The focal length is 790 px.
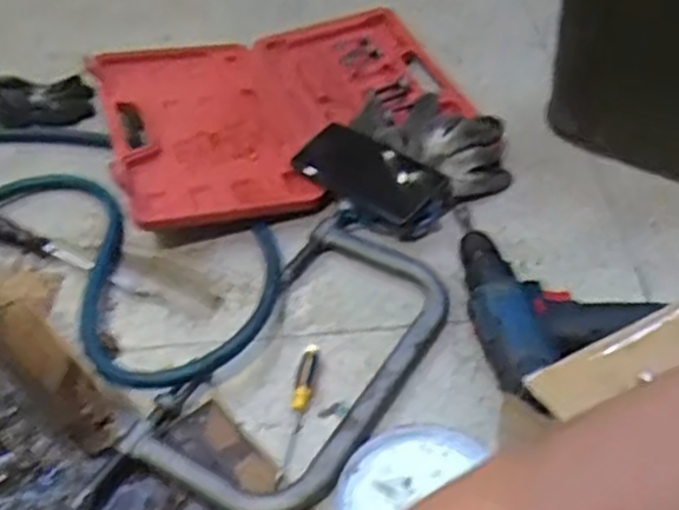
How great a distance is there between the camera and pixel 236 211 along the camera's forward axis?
0.787 meters

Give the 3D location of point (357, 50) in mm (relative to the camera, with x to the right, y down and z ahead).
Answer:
(23, -262, 1011)

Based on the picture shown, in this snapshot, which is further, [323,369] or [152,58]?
[152,58]

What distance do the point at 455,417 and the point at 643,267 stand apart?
244 mm

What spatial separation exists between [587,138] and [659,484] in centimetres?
73.6

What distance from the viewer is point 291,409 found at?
25.47 inches

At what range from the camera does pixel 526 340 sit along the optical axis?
2.034 ft

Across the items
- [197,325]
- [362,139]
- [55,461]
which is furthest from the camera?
[362,139]

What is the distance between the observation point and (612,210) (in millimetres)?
772

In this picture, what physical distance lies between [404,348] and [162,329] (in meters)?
0.233

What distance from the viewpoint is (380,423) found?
633 millimetres

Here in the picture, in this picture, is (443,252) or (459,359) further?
(443,252)

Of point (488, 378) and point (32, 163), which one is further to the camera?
point (32, 163)

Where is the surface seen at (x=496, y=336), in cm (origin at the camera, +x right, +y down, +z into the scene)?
(12.7, 6.6, 63.8)

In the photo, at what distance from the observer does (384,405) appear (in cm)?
63.9

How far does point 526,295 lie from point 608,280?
0.384ft

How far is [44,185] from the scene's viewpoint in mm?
880

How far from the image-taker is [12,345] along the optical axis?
2.254ft

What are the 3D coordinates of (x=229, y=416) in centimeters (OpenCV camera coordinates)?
(-9.2, 13.4, 65.7)

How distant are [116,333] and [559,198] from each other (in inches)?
17.74

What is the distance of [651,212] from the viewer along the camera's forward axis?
76.4 cm

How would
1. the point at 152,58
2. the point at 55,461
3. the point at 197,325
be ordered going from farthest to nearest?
the point at 152,58 > the point at 197,325 > the point at 55,461

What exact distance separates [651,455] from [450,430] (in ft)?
1.374
